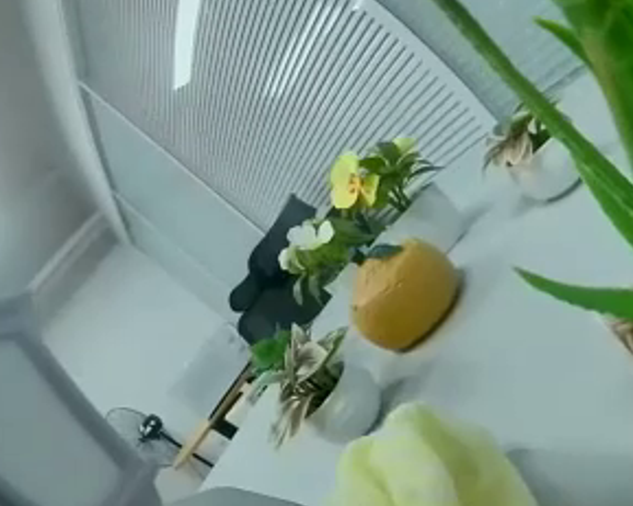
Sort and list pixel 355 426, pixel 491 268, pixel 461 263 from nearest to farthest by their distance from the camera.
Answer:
pixel 355 426 < pixel 491 268 < pixel 461 263

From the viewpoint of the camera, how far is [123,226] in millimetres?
3210

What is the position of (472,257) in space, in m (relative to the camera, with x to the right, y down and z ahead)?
(0.142, -0.001, 0.288)

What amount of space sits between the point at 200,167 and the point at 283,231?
66.0 centimetres

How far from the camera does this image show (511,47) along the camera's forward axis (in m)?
0.537

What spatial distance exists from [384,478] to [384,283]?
182mm

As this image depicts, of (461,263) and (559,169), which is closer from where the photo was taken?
(559,169)

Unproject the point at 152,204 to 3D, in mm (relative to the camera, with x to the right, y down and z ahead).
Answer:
(-1126, -361, 2304)

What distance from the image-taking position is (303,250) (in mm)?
430

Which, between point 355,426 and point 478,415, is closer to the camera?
point 478,415

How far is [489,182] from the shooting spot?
1.370 feet

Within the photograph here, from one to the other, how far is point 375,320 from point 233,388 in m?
1.597

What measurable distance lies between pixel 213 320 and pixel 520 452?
12.336 feet

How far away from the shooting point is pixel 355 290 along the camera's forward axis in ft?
0.899

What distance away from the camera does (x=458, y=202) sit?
475 millimetres

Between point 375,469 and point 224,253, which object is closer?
point 375,469

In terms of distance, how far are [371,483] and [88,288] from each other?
4092mm

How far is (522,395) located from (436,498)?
9.0 centimetres

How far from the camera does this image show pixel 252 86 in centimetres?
102.0

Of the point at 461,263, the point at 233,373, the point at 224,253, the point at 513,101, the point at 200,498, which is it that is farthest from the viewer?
the point at 224,253

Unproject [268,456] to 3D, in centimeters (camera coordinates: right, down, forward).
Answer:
(-6.8, 24.2, 35.4)

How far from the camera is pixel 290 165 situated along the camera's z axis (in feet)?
3.862

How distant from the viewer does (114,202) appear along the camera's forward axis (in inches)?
110.05
